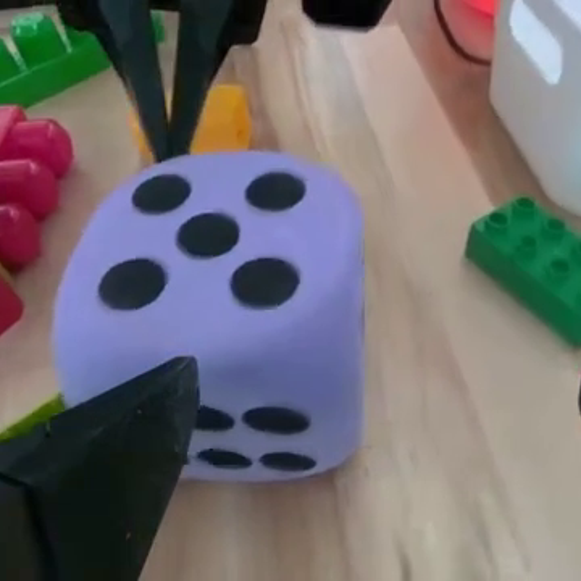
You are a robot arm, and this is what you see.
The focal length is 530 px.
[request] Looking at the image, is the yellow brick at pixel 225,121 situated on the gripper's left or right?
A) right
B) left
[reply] B) left
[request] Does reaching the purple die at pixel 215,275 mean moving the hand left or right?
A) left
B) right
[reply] A) left
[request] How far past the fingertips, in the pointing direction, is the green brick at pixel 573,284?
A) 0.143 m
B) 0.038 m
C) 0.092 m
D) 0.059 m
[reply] C) 0.092 m
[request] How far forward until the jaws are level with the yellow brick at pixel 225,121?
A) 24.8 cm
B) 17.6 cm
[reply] B) 17.6 cm
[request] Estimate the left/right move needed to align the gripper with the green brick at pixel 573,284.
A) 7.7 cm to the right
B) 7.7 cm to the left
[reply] A) 7.7 cm to the right
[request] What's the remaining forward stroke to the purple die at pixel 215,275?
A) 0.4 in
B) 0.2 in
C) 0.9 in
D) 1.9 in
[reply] C) 0.9 in
